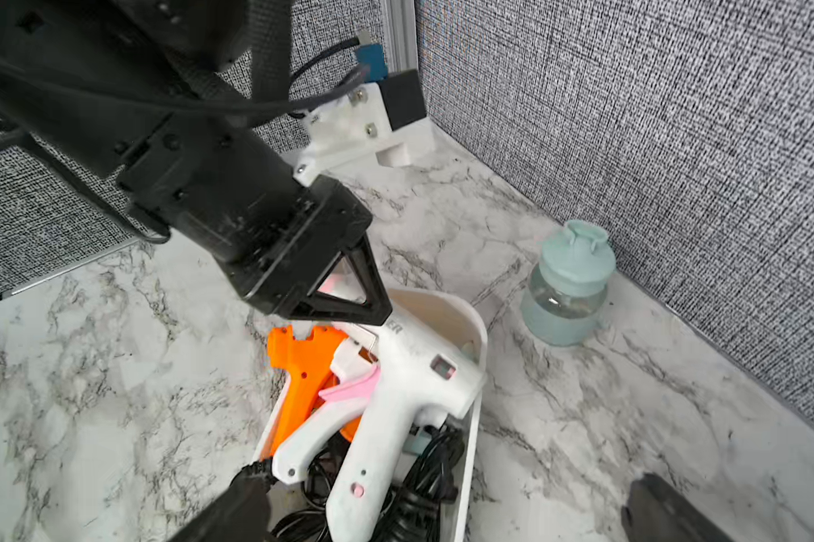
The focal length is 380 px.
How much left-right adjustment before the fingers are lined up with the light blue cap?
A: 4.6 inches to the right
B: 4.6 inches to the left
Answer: A
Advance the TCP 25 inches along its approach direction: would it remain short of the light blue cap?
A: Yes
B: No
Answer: B
